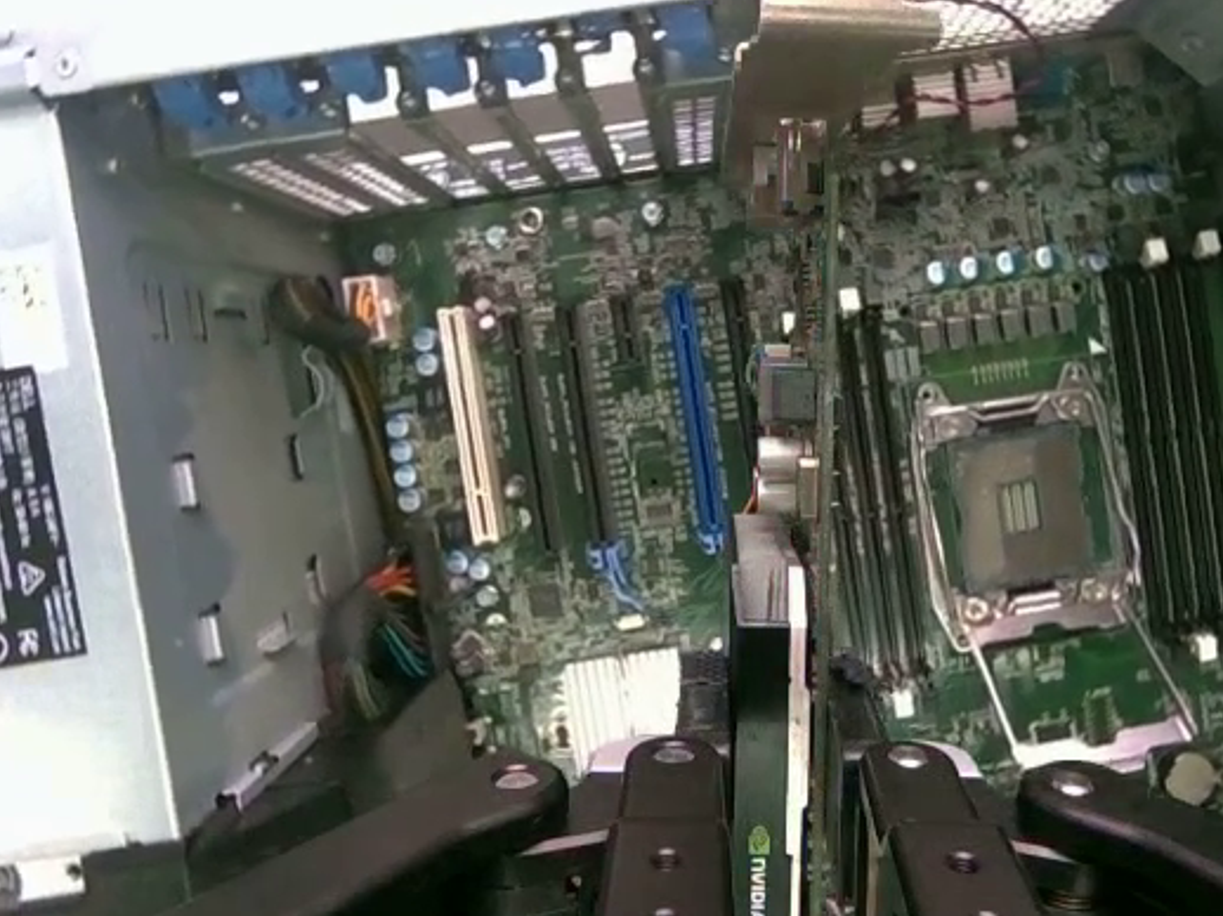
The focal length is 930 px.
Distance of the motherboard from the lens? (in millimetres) Around 349 mm.
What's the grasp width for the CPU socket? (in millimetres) Around 77 mm.
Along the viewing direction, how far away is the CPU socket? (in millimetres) Around 351 mm.
